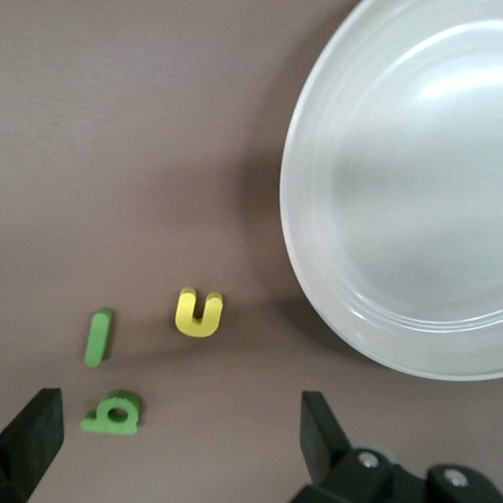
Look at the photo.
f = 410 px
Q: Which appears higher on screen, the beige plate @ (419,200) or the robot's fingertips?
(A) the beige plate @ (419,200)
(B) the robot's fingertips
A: A
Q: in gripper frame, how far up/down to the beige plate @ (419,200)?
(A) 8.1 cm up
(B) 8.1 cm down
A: A
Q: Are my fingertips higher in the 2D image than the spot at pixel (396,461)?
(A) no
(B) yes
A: B
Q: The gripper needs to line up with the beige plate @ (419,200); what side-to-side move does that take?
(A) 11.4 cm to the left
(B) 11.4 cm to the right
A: B
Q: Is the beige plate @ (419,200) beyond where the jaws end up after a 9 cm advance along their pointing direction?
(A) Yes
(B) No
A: B
